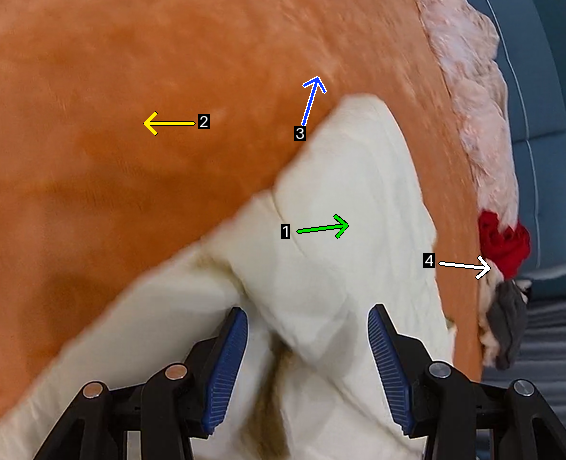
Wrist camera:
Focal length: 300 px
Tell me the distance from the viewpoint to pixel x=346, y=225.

16.9 cm

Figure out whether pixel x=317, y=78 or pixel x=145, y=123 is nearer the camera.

Pixel x=145, y=123

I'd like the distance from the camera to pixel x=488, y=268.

95.3 cm

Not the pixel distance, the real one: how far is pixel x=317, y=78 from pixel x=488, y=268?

109.1 cm

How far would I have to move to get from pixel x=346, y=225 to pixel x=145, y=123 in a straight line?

12.2 cm

